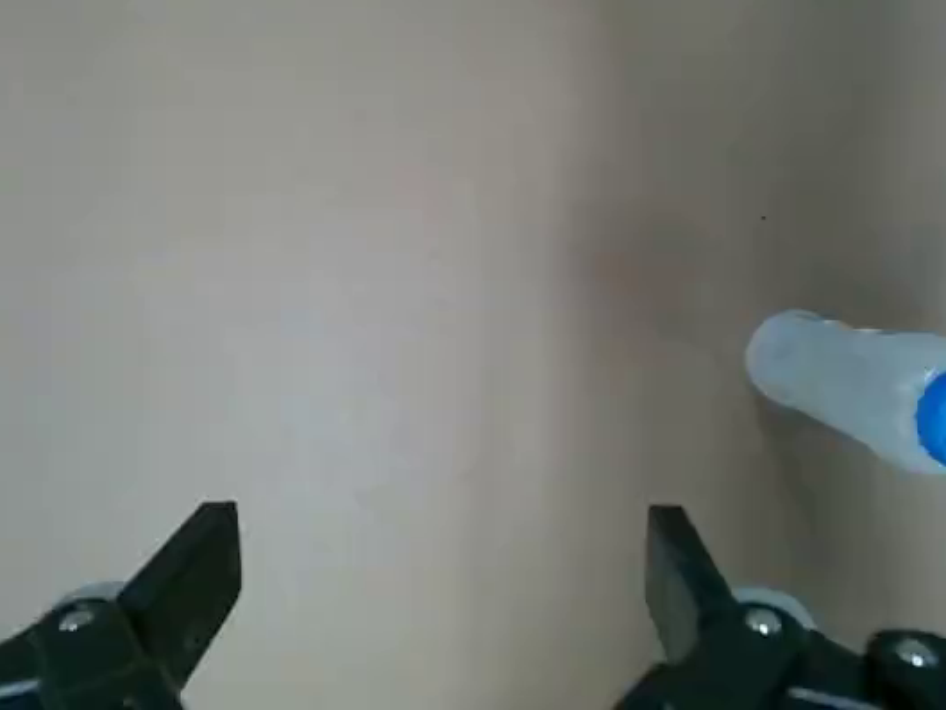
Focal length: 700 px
Q1. Could you work out how far sideways the hand has to go to line up with the blue-capped bottle? Use cm. Answer in JSON. Positive means left.
A1. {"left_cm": -26.4}

Q2. Tell me the along-axis distance from the gripper's tips to the blue-capped bottle. Use cm. Answer in JSON.
A2. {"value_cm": 25.9}

